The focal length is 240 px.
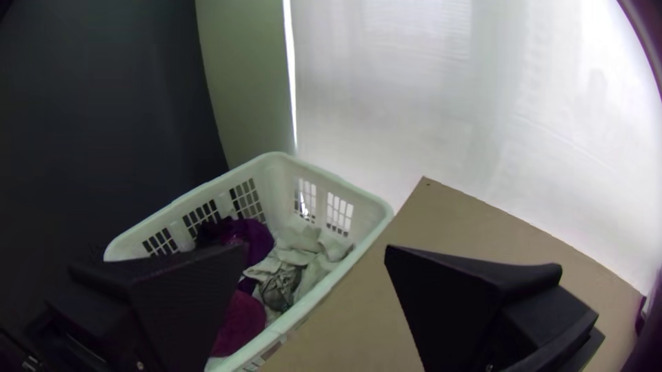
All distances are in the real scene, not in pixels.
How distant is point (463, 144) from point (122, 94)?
111.7 centimetres

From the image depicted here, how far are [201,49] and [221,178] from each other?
715mm

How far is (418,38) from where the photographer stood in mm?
397

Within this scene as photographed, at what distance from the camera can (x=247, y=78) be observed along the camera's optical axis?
776 mm

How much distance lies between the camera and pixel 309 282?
511 millimetres

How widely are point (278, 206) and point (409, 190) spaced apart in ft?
1.270

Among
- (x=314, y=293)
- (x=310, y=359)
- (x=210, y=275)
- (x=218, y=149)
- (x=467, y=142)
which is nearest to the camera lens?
(x=210, y=275)

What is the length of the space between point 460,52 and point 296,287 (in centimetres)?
63.3

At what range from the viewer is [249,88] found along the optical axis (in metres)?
0.804

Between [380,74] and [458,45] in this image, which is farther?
[380,74]

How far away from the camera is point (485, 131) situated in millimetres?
413

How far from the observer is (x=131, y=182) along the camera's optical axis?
0.789 meters

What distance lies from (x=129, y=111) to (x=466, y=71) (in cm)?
108.7

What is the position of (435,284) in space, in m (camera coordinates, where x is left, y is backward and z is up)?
(-0.040, -0.067, -0.031)

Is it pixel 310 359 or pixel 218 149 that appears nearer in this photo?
pixel 310 359

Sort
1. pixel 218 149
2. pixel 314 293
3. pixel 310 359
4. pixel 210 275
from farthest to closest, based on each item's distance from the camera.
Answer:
1. pixel 218 149
2. pixel 314 293
3. pixel 310 359
4. pixel 210 275

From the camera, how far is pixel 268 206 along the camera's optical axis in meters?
0.709

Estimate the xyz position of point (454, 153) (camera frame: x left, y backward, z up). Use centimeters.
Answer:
(-33.3, -49.1, 8.7)

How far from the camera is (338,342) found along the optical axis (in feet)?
0.858

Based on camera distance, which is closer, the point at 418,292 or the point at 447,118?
the point at 418,292

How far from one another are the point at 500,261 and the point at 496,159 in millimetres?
238

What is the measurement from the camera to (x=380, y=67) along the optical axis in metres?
0.492

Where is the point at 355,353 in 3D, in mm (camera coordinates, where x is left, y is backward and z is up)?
(-52, -247, -207)
